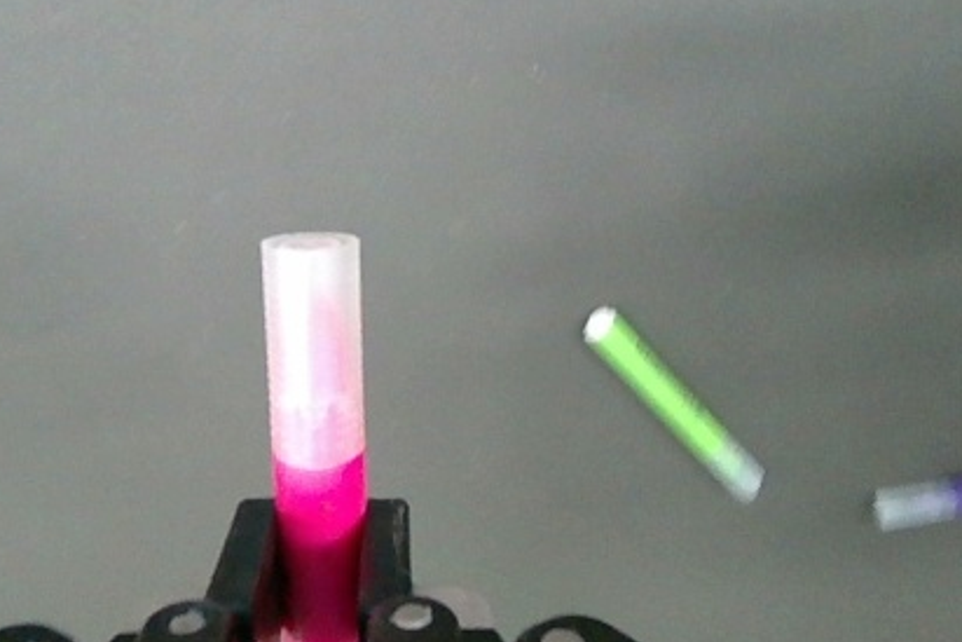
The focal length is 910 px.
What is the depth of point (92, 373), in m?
0.497
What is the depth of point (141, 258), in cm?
46.5
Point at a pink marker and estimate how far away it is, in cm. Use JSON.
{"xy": [314, 345], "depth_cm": 14.3}
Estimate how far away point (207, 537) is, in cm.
53.6
